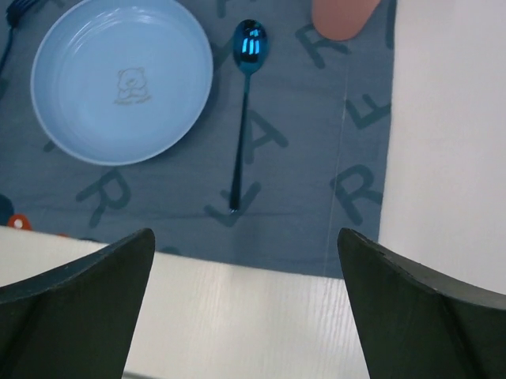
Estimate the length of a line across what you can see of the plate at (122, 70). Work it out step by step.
Actual size ≈ 19.6 cm
Edges: (31, 82), (211, 82)
Apparent size = 211 - 31 = 180 px
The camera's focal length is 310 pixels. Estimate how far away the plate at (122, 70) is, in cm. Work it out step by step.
Distance = focal length * actual size / apparent size = 310 * 19.6 / 180 = 33.8 cm
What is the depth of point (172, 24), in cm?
34.7
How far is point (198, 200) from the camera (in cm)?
32.9
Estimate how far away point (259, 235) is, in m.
0.32
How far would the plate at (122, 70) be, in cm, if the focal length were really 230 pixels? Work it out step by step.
Distance = focal length * actual size / apparent size = 230 * 19.6 / 180 = 25.0 cm
